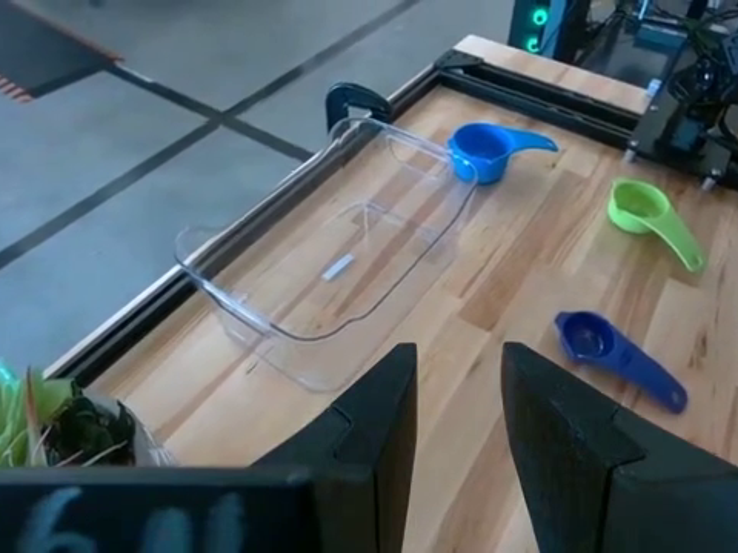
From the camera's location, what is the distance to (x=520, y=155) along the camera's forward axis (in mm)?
664

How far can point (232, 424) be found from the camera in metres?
0.433

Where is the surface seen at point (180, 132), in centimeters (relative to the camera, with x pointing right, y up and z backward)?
(-82.2, 63.3, -228.5)

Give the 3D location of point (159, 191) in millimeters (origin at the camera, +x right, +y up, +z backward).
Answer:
(-803, 329, -2008)

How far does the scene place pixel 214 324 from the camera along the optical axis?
500mm

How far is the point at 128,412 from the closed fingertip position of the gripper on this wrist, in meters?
0.248

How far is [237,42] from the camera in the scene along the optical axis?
2863 mm

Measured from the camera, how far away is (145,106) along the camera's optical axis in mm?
2428

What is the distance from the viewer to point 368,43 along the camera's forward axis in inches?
112.83

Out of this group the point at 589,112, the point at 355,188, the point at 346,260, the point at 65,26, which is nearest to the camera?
the point at 346,260

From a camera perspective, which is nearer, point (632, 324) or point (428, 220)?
point (632, 324)

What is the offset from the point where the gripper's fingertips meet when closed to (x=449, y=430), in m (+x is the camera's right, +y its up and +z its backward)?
(0.048, -0.112, -0.311)

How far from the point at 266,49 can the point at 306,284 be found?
2654 mm

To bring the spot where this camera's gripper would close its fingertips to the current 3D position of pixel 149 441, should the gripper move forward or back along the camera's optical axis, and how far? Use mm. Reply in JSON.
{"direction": "forward", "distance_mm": 193}

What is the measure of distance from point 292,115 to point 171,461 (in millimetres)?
2230

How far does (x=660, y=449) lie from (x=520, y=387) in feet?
0.101

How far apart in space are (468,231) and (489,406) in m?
0.220

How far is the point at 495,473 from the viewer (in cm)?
39.3

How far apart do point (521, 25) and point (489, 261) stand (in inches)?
84.76

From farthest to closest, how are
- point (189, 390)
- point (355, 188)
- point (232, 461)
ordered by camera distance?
point (355, 188), point (189, 390), point (232, 461)

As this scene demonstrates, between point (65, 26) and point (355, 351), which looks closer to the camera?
point (355, 351)

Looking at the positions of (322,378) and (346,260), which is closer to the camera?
(322,378)

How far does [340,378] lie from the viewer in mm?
456

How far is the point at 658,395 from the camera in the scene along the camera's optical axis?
41.7 cm

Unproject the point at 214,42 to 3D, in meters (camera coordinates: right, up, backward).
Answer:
(-0.850, 1.303, -2.861)

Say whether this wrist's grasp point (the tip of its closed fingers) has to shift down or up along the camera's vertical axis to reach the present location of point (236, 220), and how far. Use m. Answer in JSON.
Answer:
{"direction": "up", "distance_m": 0.082}

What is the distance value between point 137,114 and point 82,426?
2421 mm
